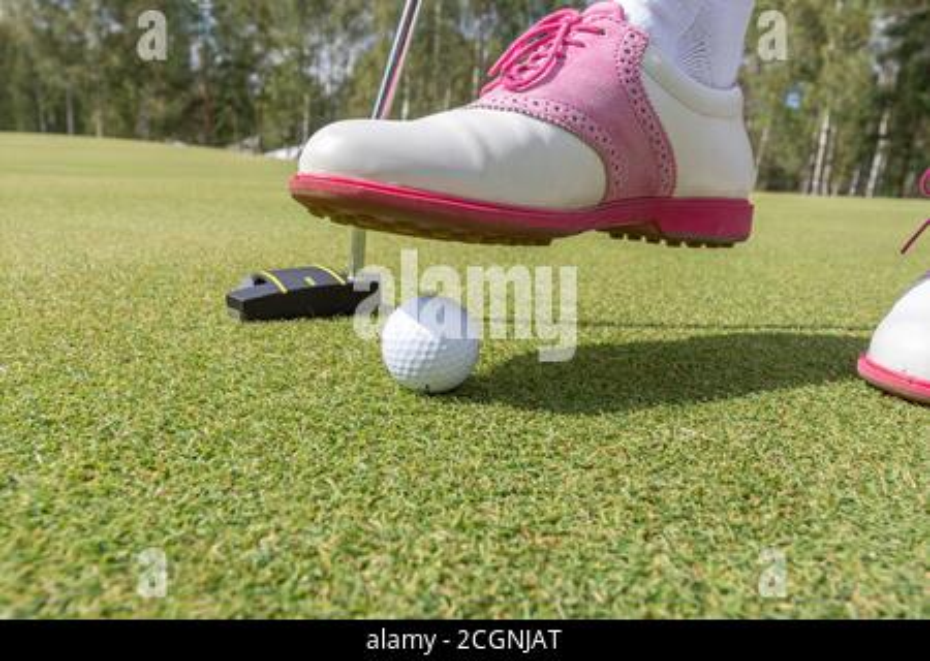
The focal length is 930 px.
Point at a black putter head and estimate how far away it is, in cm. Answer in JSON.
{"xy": [298, 296], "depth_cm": 55.8}
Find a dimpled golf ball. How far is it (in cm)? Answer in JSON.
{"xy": [430, 345], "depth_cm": 42.5}
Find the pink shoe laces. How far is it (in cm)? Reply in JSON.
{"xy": [540, 50], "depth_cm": 49.0}
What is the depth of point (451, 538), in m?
0.315
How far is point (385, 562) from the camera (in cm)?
30.3
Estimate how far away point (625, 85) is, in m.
0.467
